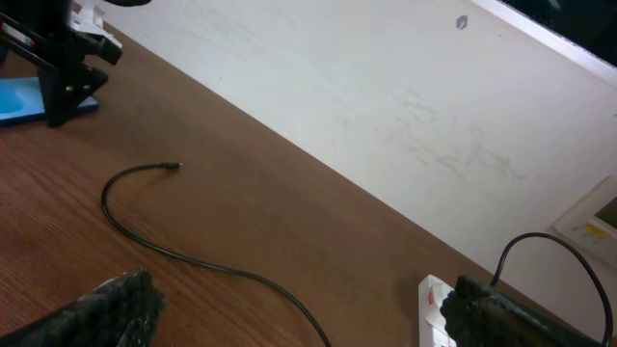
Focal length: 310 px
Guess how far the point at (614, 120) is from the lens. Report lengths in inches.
about 19.0 inches
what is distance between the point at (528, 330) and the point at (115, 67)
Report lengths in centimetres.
about 63.7 centimetres
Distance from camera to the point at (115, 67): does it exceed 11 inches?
yes
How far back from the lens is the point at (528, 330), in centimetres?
about 6.3 centimetres
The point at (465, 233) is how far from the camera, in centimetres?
about 60.6 centimetres
